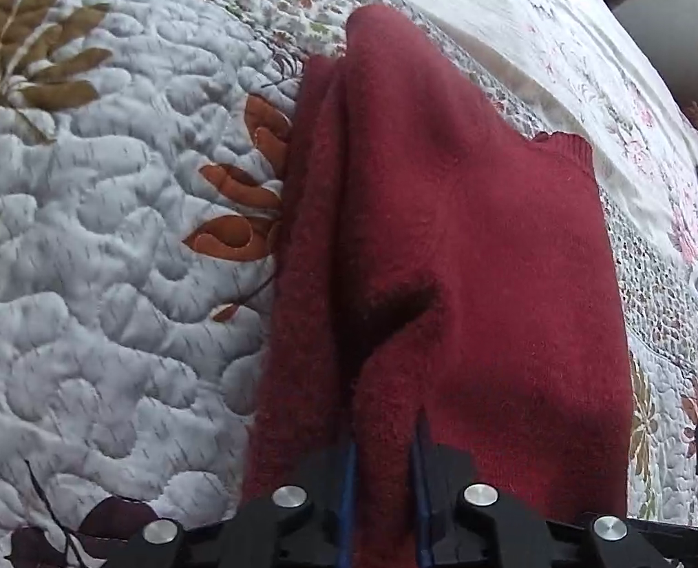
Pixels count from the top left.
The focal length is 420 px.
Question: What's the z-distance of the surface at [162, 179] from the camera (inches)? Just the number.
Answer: 5.8

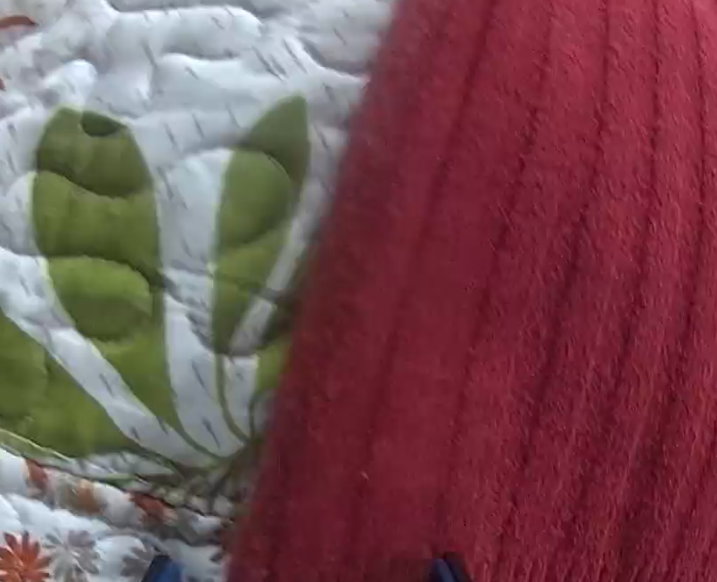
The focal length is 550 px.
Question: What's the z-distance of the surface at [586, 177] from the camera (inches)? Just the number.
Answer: 5.1

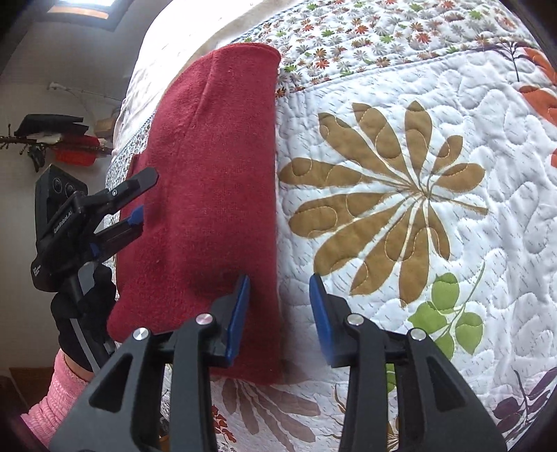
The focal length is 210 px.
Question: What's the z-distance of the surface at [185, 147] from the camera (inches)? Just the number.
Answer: 5.5

